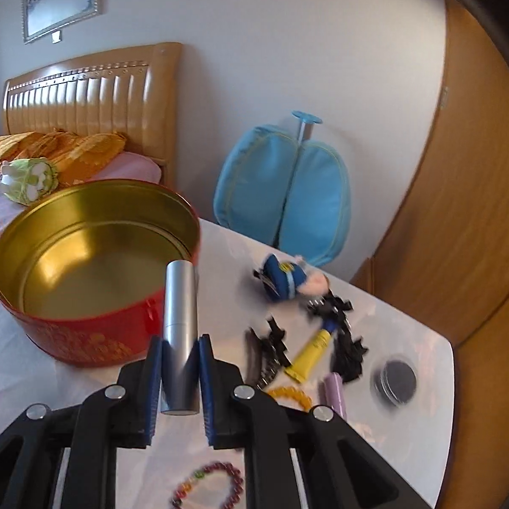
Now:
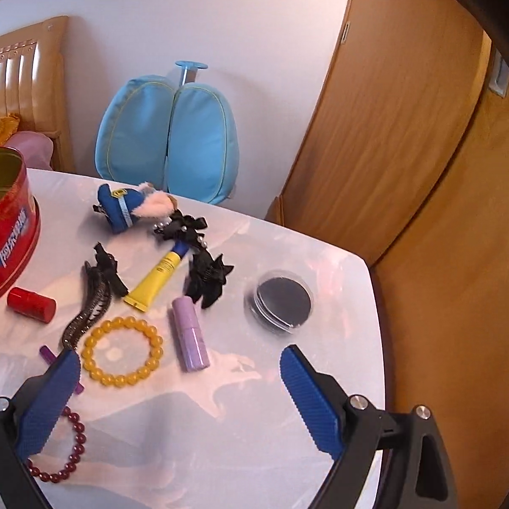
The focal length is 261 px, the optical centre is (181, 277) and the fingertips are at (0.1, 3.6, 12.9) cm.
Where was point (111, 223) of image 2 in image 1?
[274, 294]
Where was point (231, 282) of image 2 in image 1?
[364, 361]
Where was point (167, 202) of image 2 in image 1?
[323, 282]
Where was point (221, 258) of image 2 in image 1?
[361, 340]
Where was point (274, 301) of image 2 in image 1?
[395, 382]
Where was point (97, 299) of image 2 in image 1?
[269, 370]
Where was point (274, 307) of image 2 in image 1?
[394, 387]
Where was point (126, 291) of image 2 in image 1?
[288, 363]
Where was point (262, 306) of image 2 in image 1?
[386, 385]
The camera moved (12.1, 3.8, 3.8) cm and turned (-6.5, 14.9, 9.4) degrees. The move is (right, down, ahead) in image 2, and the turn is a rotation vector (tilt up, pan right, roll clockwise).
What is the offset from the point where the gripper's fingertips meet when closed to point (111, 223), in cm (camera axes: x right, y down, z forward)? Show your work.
Same point in image 1: (274, 294)
Lens distortion: too large to triangulate
Depth: about 32.0 cm
Right of the camera: about -9.0 cm
Down from the camera: about -6.9 cm
From the fingertips = (right, down, depth) - fingertips = (-9.0, -6.9, 32.0) - (0.1, 3.6, 12.9) = (-9.1, -10.5, 19.1) cm
Would closing now pinch that exact spot? no
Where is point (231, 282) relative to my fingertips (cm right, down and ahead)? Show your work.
Same point in image 1: (364, 361)
Lens distortion: too large to triangulate
Depth: about 30.7 cm
Right of the camera = (x - centre x) * depth / focal length = (231 - 181) * 30.7 / 261 = 5.9 cm
Down from the camera = (y - centre y) * depth / focal length = (282 - 277) * 30.7 / 261 = 0.6 cm
From the fingertips = (right, down, depth) - fingertips = (5.9, 0.6, 30.7) - (0.1, 3.6, 12.9) = (5.8, -3.0, 17.8) cm
Would closing now pinch that exact spot? no
